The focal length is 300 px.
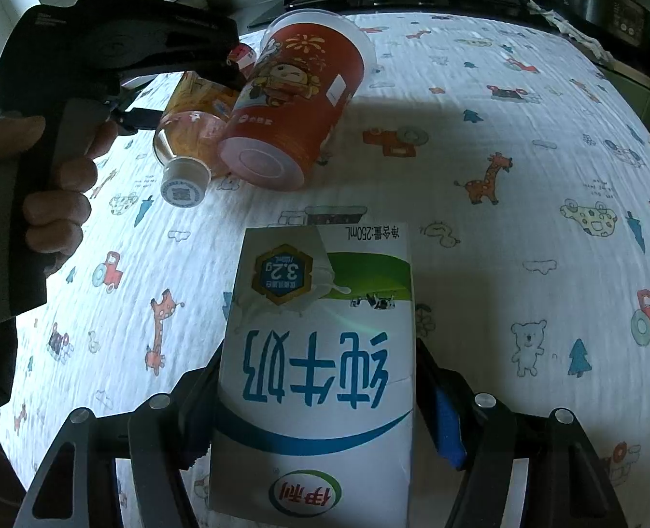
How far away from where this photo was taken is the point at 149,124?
0.629ft

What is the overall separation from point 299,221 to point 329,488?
0.137 meters

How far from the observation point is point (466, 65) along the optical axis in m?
0.232

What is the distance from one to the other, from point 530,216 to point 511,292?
52 millimetres

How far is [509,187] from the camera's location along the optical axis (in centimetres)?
15.2

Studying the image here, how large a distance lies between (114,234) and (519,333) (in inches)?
11.82

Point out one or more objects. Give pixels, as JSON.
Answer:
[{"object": "green band", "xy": [373, 275]}]

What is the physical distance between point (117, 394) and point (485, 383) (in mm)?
206

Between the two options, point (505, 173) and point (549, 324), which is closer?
point (549, 324)

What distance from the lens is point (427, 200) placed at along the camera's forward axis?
15.9cm

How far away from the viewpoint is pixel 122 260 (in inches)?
7.68

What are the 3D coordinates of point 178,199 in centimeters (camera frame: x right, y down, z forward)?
(-9.1, -4.0, 16.7)

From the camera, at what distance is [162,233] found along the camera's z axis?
197 millimetres

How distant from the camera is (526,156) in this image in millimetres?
161

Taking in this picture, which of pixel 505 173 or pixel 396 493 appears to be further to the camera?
pixel 505 173

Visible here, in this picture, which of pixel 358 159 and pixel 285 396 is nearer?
pixel 285 396

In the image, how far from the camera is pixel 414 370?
3.22 inches

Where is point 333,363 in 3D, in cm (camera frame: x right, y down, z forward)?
(0.3, 2.9, 8.5)
